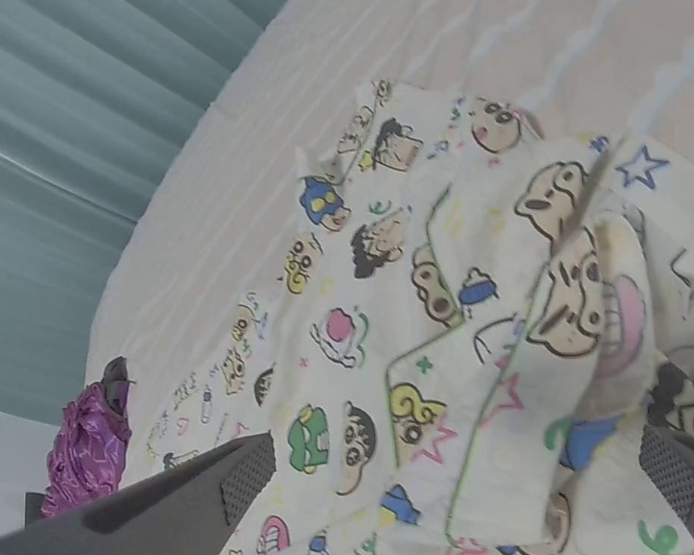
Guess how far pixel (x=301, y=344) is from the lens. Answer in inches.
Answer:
Approx. 11.6 in.
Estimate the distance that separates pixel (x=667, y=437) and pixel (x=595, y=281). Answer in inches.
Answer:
Approx. 3.0 in.
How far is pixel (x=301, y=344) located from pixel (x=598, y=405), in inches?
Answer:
Approx. 8.5 in.
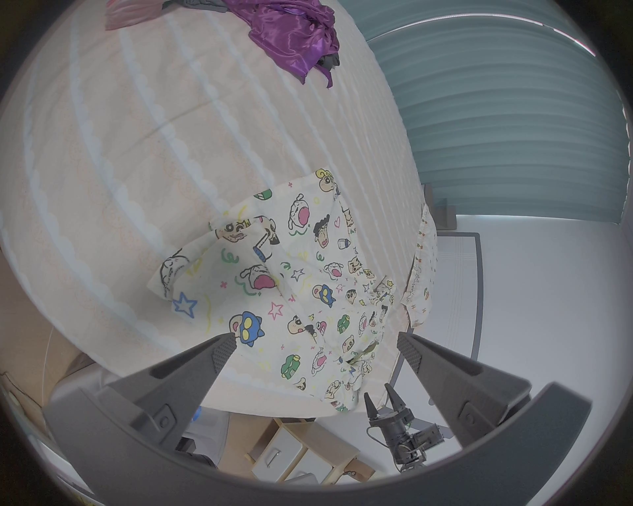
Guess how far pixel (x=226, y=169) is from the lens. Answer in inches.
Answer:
Approx. 7.1 in.
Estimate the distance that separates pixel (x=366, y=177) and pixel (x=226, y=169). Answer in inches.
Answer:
Approx. 14.5 in.
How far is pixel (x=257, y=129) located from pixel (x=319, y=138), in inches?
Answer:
Approx. 5.4 in.
